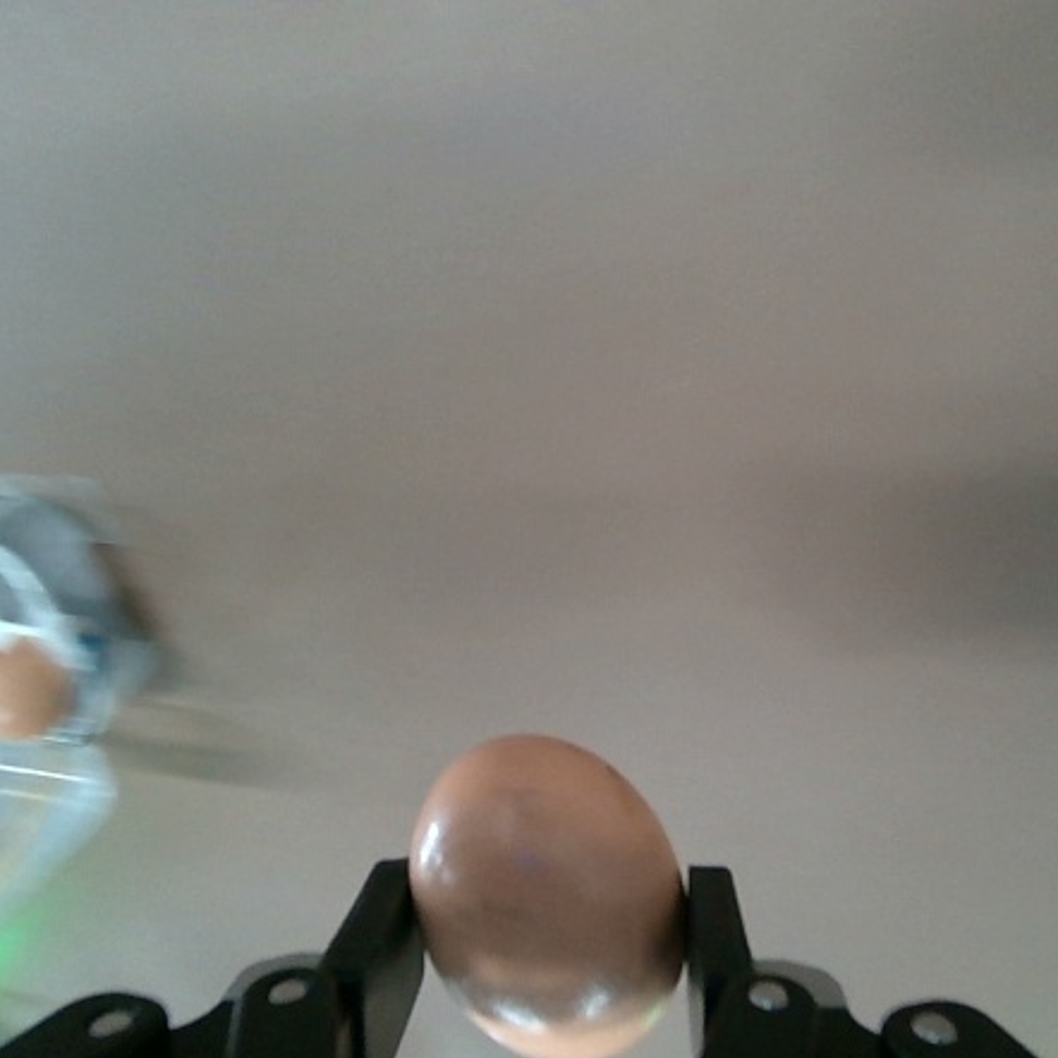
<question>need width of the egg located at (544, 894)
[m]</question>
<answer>0.044 metres</answer>
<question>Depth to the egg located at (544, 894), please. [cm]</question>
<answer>14.5 centimetres</answer>
